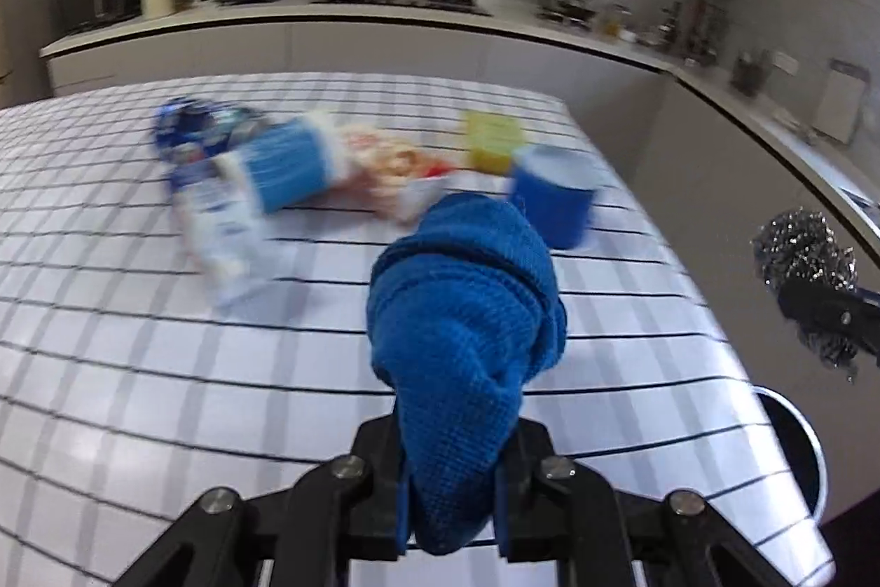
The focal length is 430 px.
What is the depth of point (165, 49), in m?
1.262
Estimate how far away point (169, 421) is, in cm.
16.7
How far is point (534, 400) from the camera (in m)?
0.212
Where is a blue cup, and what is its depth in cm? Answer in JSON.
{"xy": [555, 205], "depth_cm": 28.4}
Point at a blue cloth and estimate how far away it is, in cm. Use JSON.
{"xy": [467, 318], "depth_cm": 8.7}
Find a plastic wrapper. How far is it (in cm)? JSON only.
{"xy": [218, 233], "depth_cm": 20.0}
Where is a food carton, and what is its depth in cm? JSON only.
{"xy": [394, 177], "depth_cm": 29.9}
